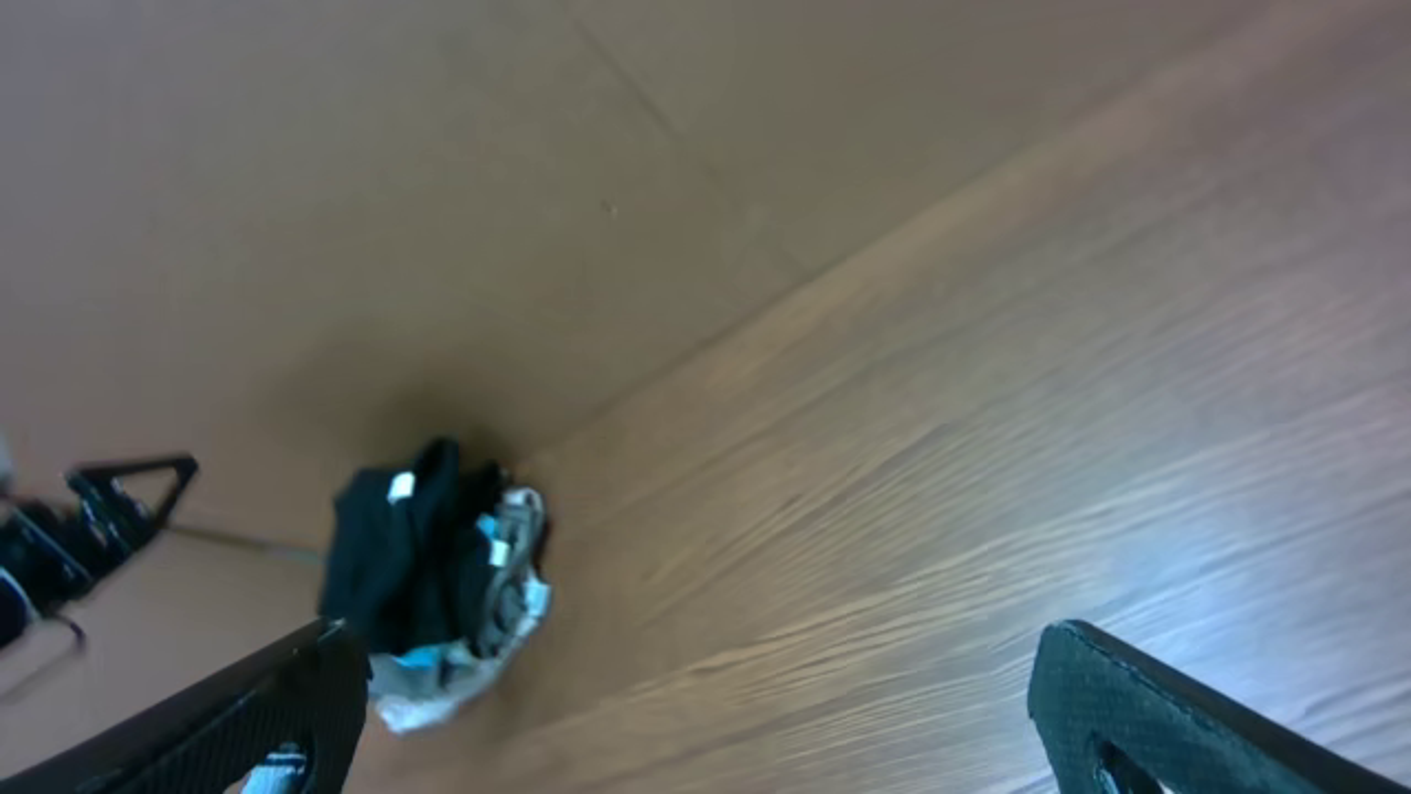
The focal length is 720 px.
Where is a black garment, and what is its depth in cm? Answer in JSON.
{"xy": [408, 572], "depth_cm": 79.8}
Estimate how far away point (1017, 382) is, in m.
0.626
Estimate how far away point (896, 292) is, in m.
0.753
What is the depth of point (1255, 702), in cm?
43.7
